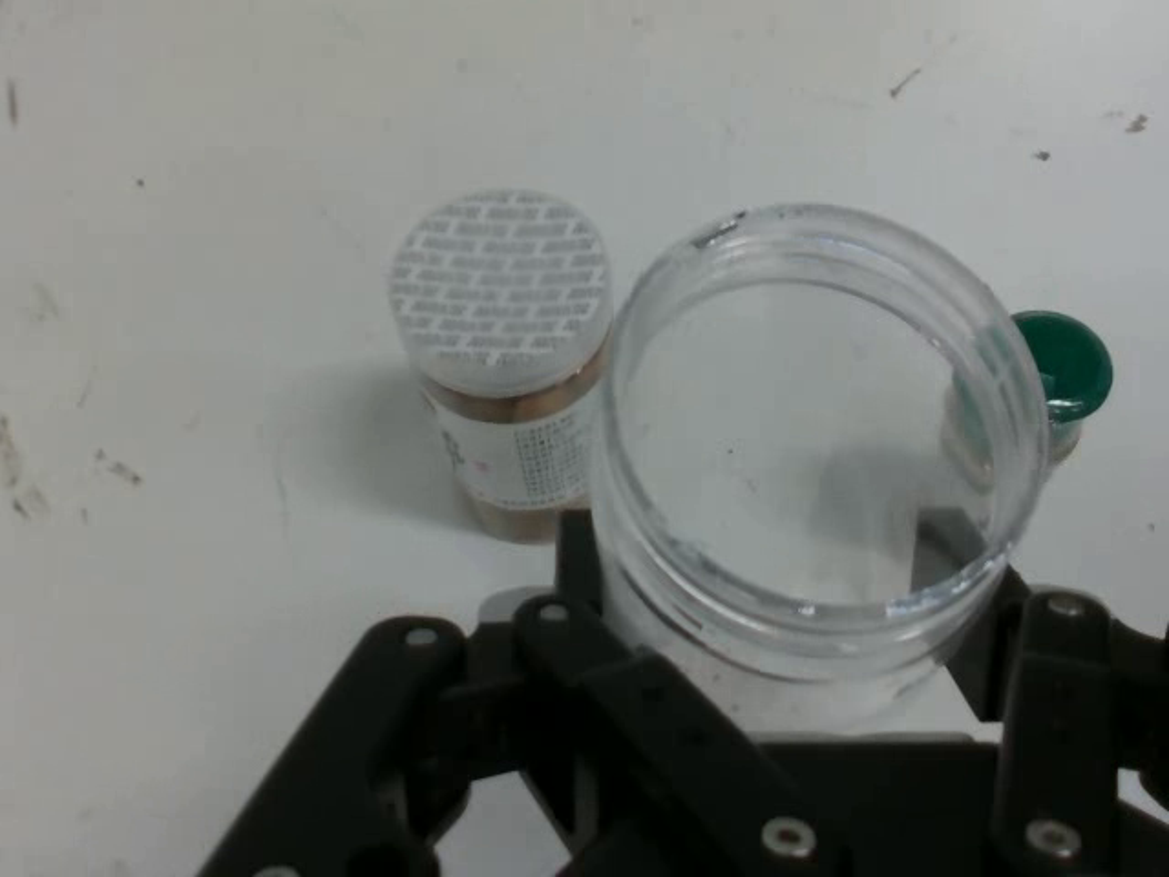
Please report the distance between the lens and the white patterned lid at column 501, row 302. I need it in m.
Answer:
That's 0.309 m.
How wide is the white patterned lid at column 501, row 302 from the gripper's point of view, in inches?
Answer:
Something like 2.4 in.
